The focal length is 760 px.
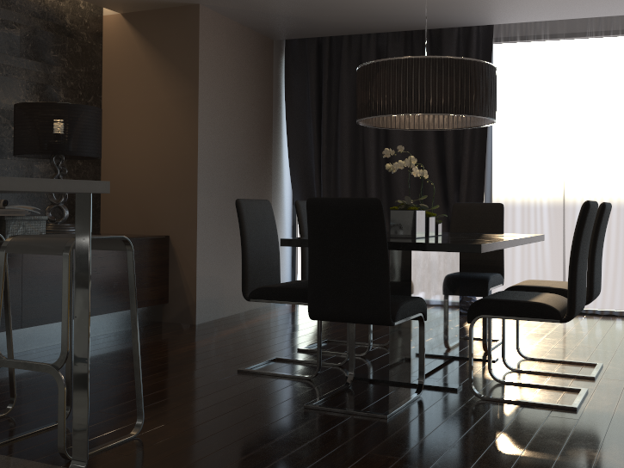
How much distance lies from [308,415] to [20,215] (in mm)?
2654

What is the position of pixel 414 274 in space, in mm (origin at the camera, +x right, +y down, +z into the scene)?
(537, 209, 3958)

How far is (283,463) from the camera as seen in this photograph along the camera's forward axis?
2766 millimetres

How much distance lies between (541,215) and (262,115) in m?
2.68

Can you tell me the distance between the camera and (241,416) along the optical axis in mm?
3372

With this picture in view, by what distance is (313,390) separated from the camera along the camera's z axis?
3.85 m

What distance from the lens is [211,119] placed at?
610 cm

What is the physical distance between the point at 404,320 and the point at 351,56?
416cm

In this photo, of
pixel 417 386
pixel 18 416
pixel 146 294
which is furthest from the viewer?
pixel 146 294

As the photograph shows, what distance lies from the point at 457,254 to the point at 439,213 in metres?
2.24

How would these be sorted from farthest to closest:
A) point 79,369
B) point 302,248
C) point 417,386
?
point 302,248 → point 417,386 → point 79,369

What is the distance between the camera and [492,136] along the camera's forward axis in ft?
22.4

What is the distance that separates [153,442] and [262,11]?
4.03m

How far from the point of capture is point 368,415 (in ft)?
11.0

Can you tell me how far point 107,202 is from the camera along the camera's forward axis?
6348mm

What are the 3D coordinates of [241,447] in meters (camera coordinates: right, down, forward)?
(-0.27, 0.81, 2.94)

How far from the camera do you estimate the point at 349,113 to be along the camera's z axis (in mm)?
7073

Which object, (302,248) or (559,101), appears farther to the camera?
(559,101)

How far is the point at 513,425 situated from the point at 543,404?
368mm

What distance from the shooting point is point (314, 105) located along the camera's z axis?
7.22 metres

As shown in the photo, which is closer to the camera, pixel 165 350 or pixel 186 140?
pixel 165 350

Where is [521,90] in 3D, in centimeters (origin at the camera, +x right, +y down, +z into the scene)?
(190, -130, 673)
